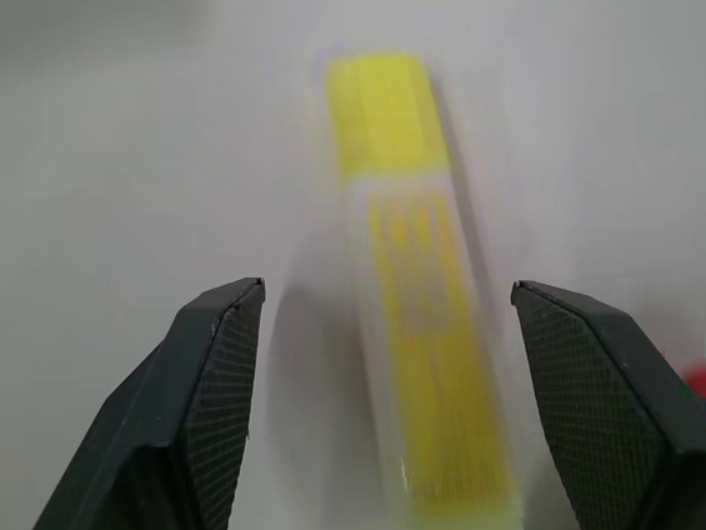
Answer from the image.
The segment joining the surface at (395, 278) and the surface at (410, 219) has a length of 1.4 cm.
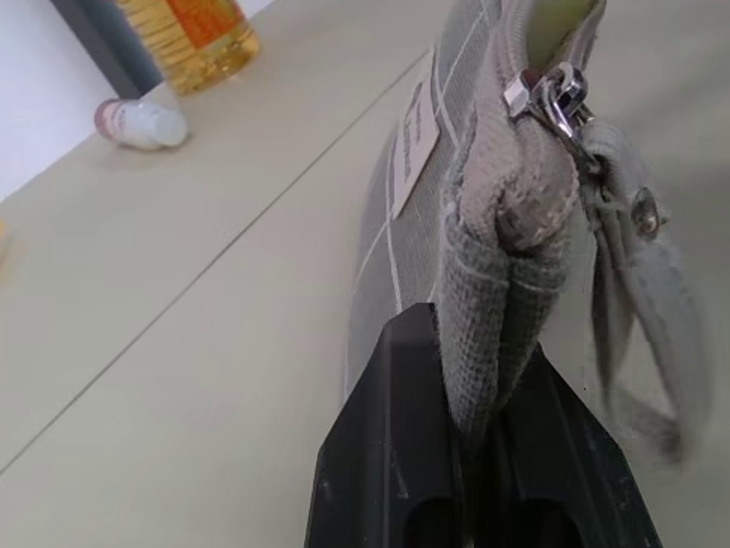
The segment joining the surface at (77, 417) and the surface at (527, 27) has a length of 23.0 cm.
